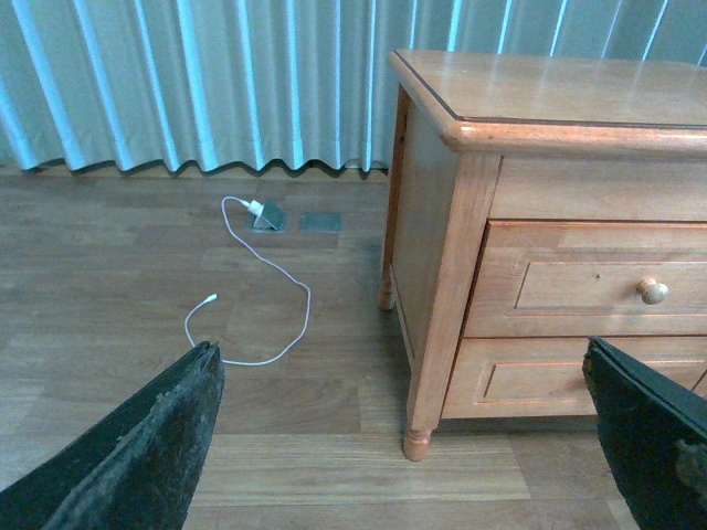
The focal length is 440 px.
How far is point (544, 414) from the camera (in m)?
0.595
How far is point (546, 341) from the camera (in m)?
0.514
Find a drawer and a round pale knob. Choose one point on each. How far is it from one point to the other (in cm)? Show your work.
Drawer: pixel (558, 278), depth ≈ 46.3 cm
Round pale knob: pixel (654, 292), depth ≈ 46.8 cm
Gap in the image plane ≈ 10.7 cm
Depth gap = 46.8 - 46.3 = 0.5 cm
Distance = √(gap in the image plane² + depth gap²) = √(10.7² + 0.5²) = 10.7 cm
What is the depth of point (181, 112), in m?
1.458
